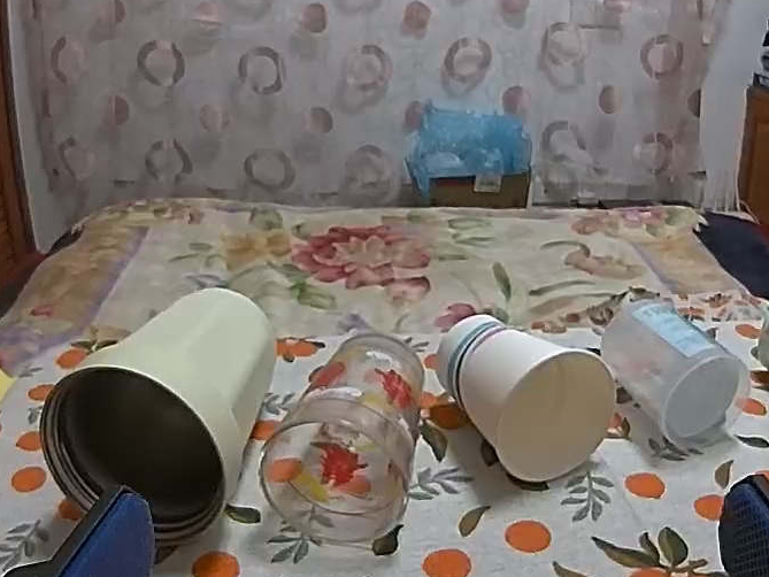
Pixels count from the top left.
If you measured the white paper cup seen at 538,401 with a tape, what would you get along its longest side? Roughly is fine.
4 in
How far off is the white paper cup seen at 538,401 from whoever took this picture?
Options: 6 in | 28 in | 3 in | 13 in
13 in
